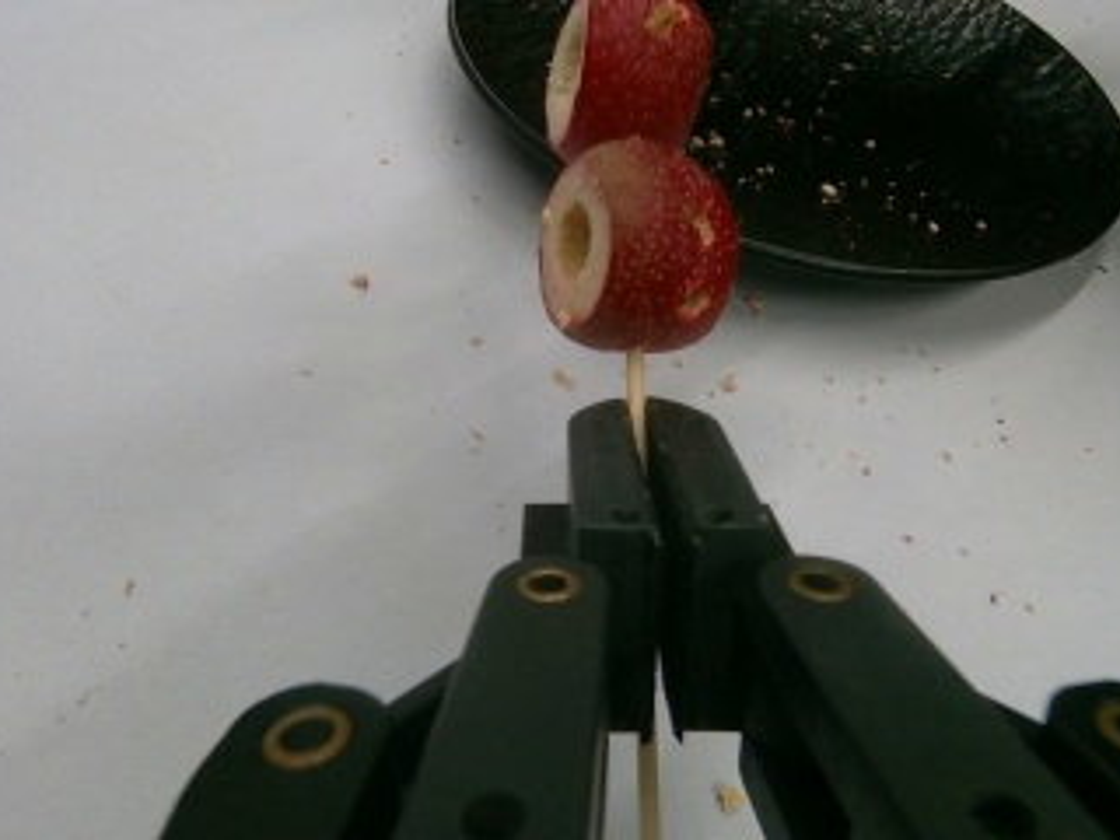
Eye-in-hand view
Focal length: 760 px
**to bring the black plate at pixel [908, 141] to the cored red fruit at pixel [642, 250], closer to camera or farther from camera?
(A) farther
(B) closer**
(B) closer

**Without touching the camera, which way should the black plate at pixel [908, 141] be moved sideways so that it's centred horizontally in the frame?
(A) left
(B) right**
(A) left

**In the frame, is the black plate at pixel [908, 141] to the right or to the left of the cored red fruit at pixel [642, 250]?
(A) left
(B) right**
(B) right

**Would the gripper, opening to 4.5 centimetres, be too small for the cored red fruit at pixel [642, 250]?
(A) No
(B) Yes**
(A) No

